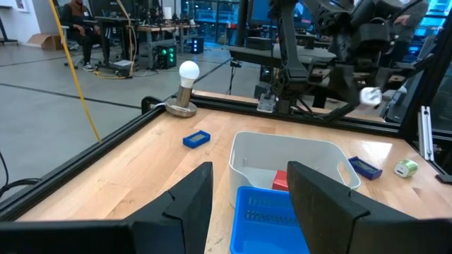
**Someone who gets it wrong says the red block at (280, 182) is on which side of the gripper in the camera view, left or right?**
Left

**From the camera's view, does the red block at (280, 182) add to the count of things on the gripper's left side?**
No

